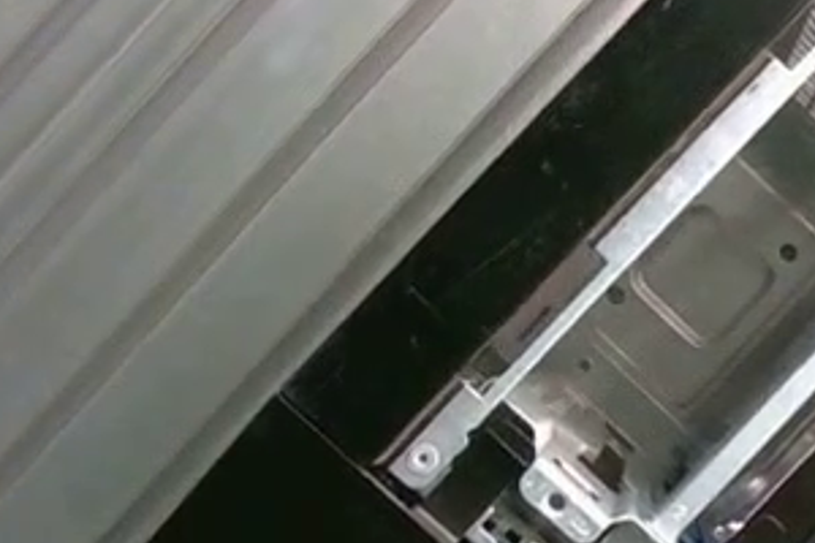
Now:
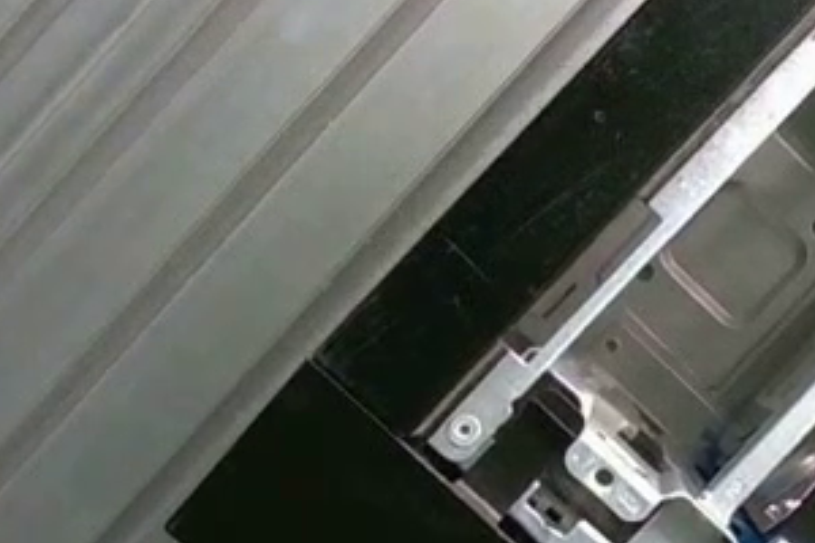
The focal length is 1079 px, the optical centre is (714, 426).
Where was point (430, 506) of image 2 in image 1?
[389, 531]
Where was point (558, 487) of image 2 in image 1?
[520, 509]
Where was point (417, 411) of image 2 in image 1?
[377, 442]
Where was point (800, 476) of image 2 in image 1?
[745, 498]
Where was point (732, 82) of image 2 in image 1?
[670, 135]
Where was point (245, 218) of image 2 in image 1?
[231, 244]
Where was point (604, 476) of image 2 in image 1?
[556, 501]
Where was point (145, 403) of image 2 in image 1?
[134, 422]
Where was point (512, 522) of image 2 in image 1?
out of view
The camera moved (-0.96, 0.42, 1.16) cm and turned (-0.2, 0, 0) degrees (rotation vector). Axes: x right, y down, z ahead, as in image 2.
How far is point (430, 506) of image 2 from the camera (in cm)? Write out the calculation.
In image 1: (389, 531)
Lens distortion: small
Corrected for the turn = (389, 531) rotated by (0.2, 0, 0) degrees = (389, 527)
Parallax in x = 389 - 430 = -41 px
Pixels from centre = 389 - 714 = -325 px
Depth = (focal length × move right - pixels from centre × move ahead) / parallax = (1079 × (-0.96) - (-325) × 1.16) / (-41) = (-1035.84 - (-377)) / (-41) = -658.84 / (-41) = 16.1 cm
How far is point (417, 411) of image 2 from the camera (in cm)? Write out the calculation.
In image 1: (377, 442)
Lens distortion: small
Corrected for the turn = (377, 442) rotated by (0.2, 0, 0) degrees = (377, 438)
Parallax in x = 377 - 417 = -40 px
Pixels from centre = 377 - 714 = -337 px
Depth = (focal length × move right - pixels from centre × move ahead) / parallax = (1079 × (-0.96) - (-337) × 1.16) / (-40) = (-1035.84 - (-390.92)) / (-40) = -644.92 / (-40) = 16.1 cm
